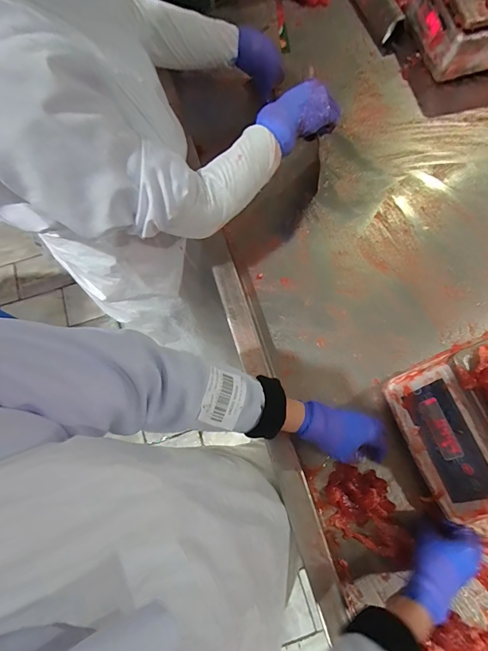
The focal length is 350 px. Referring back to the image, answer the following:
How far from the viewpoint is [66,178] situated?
1.382 feet

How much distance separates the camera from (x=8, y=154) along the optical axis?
399 mm

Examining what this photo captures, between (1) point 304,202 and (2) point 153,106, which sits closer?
(2) point 153,106

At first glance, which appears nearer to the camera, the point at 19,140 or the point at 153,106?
the point at 19,140

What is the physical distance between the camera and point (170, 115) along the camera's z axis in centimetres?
58.3

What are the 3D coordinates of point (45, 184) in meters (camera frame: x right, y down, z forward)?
(-0.196, -0.137, 0.416)

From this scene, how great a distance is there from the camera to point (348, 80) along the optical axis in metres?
0.824

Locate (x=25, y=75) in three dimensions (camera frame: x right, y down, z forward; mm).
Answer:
(-191, -219, 384)

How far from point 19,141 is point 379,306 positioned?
528mm

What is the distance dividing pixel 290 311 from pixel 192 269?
0.237m

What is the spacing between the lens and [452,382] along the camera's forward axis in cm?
42.1

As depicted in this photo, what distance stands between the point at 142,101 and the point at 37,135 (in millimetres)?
189

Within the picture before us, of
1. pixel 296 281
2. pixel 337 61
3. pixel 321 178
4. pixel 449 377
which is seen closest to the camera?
pixel 449 377

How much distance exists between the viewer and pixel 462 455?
41.1 centimetres

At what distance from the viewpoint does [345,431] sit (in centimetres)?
44.2

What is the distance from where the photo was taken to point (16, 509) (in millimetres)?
159

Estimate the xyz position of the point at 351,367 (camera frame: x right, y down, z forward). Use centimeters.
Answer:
(18.9, 7.9, 57.1)

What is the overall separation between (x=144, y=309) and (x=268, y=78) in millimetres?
519

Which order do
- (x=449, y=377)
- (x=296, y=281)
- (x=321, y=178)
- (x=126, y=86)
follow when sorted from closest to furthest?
(x=449, y=377)
(x=126, y=86)
(x=296, y=281)
(x=321, y=178)

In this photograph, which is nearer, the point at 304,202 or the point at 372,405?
the point at 372,405

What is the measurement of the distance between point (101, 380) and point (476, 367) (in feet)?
1.353

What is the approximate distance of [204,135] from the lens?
824mm

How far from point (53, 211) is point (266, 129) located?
0.318 metres
